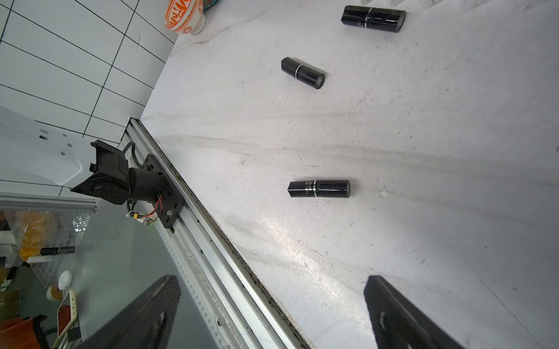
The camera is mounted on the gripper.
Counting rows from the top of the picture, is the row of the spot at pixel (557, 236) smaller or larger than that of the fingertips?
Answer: The row number is smaller for the spot at pixel (557, 236).
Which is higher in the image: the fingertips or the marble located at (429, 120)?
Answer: In the image, the marble located at (429, 120) appears higher than the fingertips.
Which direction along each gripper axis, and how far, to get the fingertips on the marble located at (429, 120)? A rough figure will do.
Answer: You'd move 17 cm right, 4 cm up and 15 cm forward.
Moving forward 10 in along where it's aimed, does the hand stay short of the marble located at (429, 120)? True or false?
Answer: false
